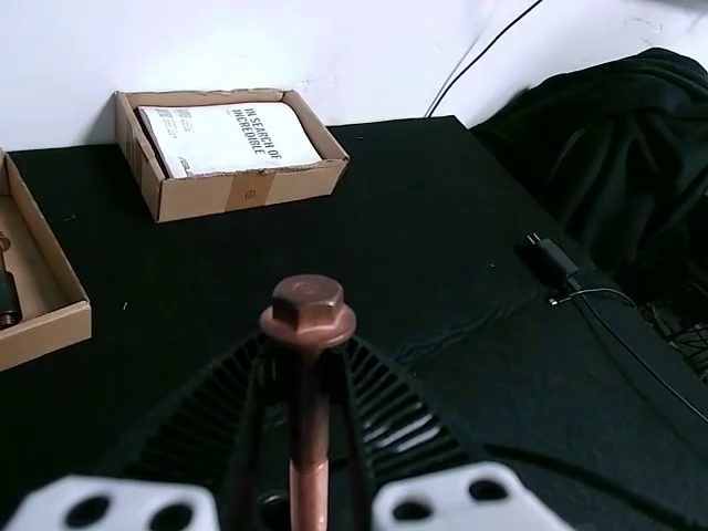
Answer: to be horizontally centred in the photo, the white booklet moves right.
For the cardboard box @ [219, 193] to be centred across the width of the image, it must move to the right.
